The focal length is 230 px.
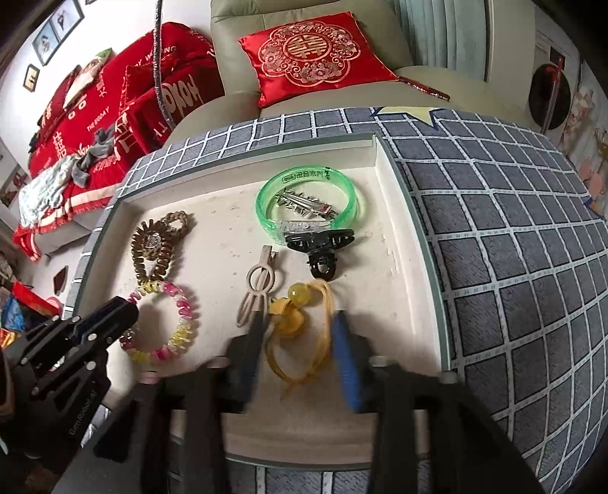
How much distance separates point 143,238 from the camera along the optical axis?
0.18 metres

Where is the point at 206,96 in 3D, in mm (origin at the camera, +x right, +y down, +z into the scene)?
(-436, -780, 858)

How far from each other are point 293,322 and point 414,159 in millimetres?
179

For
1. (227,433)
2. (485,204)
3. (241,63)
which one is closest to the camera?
(227,433)

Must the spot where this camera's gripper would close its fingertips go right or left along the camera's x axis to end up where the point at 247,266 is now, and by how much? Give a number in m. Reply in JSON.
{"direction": "left", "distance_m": 0.036}

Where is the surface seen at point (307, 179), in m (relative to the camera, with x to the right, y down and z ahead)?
(0.008, -0.066, 0.186)

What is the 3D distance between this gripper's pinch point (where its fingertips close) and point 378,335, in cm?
4.5

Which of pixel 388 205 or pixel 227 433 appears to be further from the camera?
pixel 388 205

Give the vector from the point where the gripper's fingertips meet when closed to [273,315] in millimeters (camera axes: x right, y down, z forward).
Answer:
(-15, -4, 2)

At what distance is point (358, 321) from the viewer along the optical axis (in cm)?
12.7

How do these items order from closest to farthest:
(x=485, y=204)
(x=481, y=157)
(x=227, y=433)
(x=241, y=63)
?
1. (x=227, y=433)
2. (x=485, y=204)
3. (x=481, y=157)
4. (x=241, y=63)

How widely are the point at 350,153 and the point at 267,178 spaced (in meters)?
0.08

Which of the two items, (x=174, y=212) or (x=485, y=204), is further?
(x=174, y=212)

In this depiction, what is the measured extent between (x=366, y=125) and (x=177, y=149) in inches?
11.02

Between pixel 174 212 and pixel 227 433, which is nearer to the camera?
pixel 227 433

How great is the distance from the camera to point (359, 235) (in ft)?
0.51

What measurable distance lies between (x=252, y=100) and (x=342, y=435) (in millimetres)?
796

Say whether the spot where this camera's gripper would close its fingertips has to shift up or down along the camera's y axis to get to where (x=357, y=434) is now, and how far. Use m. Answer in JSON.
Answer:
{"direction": "down", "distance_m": 0.057}

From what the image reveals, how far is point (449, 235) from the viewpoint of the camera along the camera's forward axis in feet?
0.47

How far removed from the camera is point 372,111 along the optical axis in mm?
242

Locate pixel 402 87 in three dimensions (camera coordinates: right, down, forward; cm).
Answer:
(26.9, -44.3, 43.5)

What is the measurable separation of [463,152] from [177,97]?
38.46 inches

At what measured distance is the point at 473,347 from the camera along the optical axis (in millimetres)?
103

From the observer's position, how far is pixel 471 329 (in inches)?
4.27

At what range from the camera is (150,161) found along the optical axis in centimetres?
31.5

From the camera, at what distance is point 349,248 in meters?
0.15

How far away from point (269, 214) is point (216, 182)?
7.5cm
